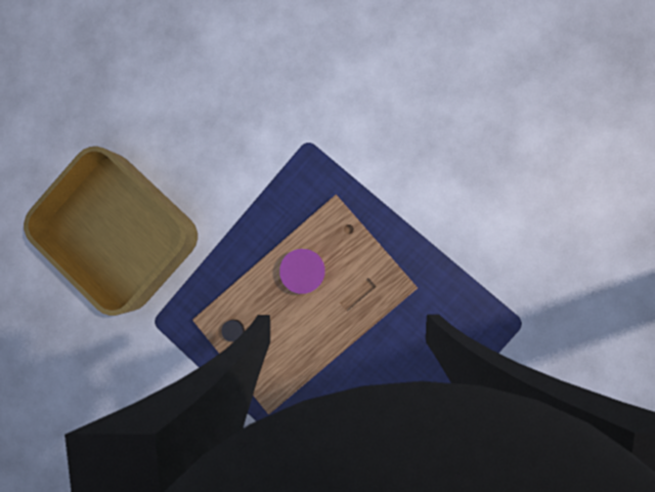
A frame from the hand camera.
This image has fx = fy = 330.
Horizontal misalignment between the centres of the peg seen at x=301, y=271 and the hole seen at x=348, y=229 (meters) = 0.062
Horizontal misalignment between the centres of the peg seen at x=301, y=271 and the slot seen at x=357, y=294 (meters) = 0.059
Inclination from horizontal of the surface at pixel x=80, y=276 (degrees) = 89
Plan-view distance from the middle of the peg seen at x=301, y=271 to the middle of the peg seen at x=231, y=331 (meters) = 0.093
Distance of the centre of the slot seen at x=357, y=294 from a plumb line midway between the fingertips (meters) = 0.010
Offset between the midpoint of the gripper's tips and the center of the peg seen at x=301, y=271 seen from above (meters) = 0.050
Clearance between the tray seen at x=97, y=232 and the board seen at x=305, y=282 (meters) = 0.051
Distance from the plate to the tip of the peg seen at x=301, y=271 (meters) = 0.010
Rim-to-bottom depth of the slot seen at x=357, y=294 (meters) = 0.004
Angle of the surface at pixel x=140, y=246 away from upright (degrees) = 90
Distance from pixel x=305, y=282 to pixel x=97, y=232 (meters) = 0.235
